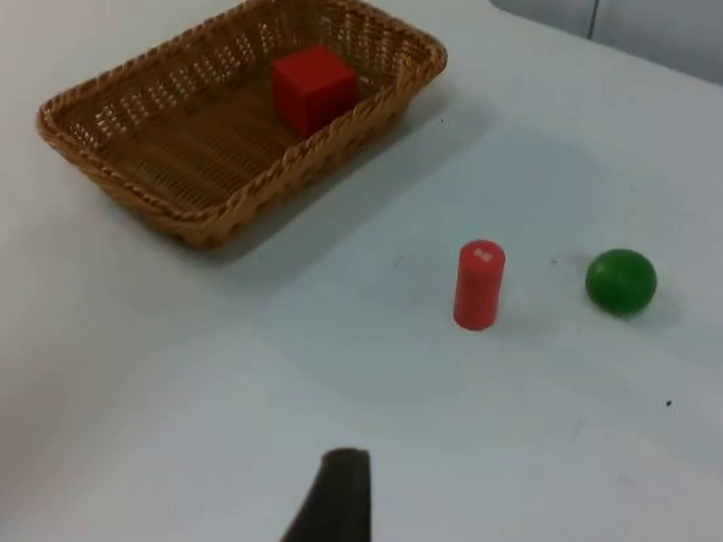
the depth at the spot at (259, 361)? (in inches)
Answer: Its depth is about 20.1 in.
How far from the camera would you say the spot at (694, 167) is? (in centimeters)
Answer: Roughly 64.0 cm.
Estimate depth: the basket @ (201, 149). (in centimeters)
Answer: 63.9 cm.
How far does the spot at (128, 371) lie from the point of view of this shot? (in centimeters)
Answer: I'd estimate 50.5 cm.
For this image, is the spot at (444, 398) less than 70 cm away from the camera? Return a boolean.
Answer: true
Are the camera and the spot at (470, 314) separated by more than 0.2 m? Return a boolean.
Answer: true
